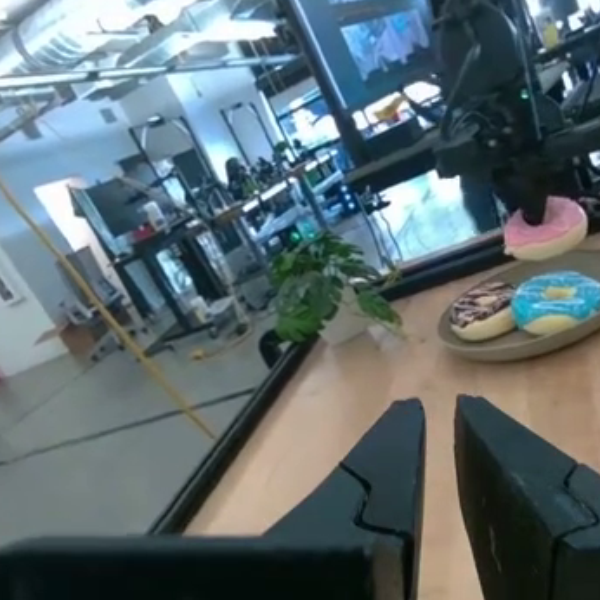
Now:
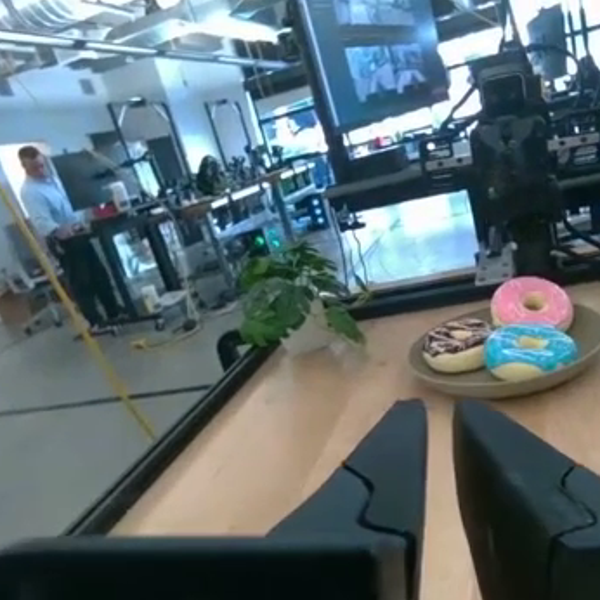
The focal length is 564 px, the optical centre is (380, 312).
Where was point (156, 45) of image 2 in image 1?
[166, 62]
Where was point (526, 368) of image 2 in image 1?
[559, 319]
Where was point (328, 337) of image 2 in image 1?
[364, 322]
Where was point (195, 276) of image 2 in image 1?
[239, 281]
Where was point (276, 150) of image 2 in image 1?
[298, 143]
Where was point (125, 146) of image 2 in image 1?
[152, 166]
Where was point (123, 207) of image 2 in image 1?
[160, 225]
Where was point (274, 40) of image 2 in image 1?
[275, 34]
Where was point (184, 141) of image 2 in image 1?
[208, 151]
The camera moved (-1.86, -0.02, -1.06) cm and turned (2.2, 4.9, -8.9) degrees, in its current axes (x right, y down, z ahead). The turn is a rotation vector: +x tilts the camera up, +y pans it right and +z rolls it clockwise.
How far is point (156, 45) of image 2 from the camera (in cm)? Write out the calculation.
Match in image 1: (166, 62)
Lens distortion: small
Corrected for the turn = (166, 62) rotated by (-2.2, -4.9, 8.9) degrees = (154, 45)
Disparity in x = 154 - 156 = -2 px, too small to triangulate
Depth ~ 463.9 cm
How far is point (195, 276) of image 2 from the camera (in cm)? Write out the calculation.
Match in image 1: (239, 281)
Lens distortion: small
Corrected for the turn = (239, 281) rotated by (-2.2, -4.9, 8.9) degrees = (192, 276)
Disparity in x = 192 - 195 = -3 px, too small to triangulate
Depth ~ 426.5 cm
